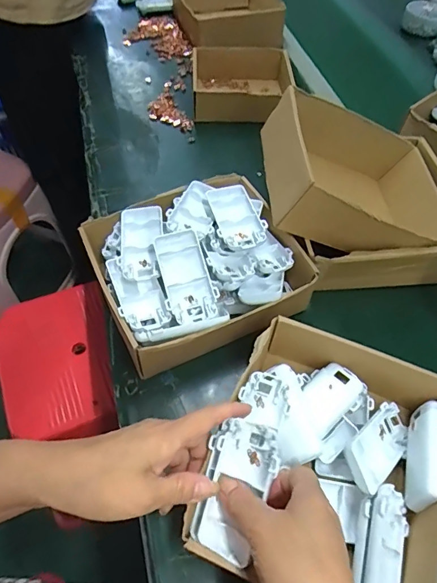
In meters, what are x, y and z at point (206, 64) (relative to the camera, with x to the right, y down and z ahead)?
(-0.021, -0.389, 0.733)

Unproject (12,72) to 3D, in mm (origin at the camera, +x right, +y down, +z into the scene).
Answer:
(-507, -539, 1055)

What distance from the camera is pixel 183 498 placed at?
12.26 inches

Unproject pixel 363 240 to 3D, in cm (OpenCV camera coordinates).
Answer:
(15.8, -5.5, 46.5)

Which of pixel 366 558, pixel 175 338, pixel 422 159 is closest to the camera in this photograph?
pixel 366 558

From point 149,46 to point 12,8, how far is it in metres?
0.238

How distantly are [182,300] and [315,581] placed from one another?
259 mm

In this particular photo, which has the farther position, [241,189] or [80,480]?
[241,189]

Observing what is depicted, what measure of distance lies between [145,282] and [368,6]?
3.117ft

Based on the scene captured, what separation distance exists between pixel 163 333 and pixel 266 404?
116 mm

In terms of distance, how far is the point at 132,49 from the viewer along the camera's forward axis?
82.5cm

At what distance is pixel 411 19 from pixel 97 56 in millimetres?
655

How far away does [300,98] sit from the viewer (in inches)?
19.93

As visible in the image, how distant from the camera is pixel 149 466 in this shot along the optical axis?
296mm

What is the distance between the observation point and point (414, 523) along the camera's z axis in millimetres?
359

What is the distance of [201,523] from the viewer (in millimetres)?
320

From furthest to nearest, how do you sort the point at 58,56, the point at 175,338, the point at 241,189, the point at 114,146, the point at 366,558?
the point at 58,56 > the point at 114,146 > the point at 241,189 > the point at 175,338 > the point at 366,558

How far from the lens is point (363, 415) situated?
1.353ft

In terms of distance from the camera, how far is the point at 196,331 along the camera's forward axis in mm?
408

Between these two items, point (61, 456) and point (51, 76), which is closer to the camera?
point (61, 456)

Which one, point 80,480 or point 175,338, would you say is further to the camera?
point 175,338

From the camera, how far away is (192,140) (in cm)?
67.6

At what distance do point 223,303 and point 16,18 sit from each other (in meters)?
0.682
